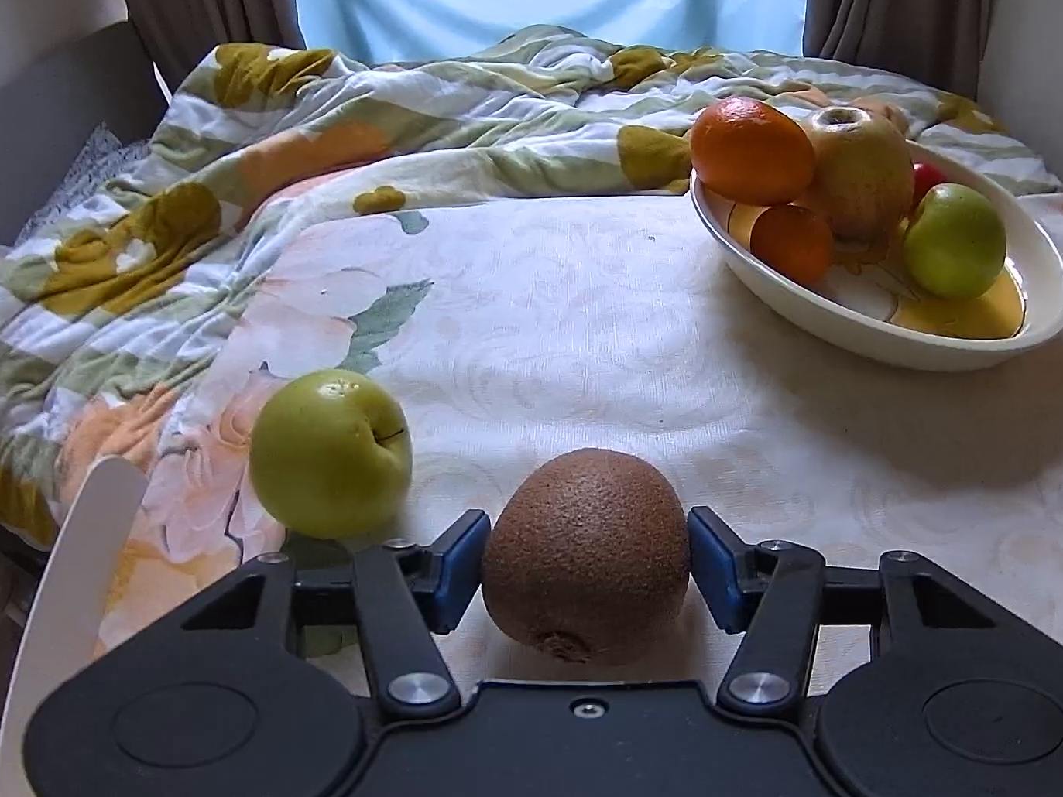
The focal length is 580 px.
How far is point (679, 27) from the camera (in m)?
1.247
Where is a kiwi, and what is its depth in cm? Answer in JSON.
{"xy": [586, 554], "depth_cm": 12.2}
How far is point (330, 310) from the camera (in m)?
0.261
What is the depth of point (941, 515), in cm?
16.7
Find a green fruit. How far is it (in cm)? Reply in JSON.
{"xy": [332, 446], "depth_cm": 15.2}
